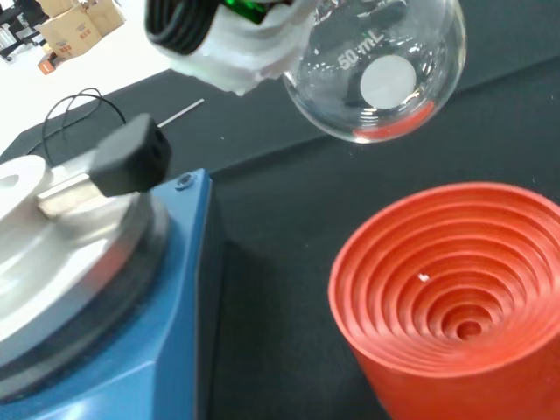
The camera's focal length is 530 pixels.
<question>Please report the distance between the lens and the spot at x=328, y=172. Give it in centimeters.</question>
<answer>The depth is 37.6 cm.</answer>
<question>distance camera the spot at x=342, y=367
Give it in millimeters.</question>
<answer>246 mm.</answer>
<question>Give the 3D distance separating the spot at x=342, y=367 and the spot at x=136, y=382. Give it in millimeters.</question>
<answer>It comes to 92 mm.</answer>
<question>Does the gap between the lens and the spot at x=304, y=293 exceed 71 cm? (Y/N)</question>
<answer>N.</answer>
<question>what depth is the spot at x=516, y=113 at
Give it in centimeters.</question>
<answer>It's about 33.9 cm away.</answer>
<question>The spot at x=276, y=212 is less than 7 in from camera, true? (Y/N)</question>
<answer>N.</answer>
